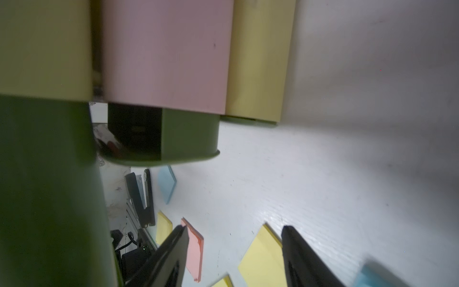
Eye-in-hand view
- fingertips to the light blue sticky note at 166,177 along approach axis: 242 millimeters
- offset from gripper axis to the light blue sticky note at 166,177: left: 154 millimeters; down: 151 millimeters
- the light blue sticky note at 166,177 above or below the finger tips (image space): above
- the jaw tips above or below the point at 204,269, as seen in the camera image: above
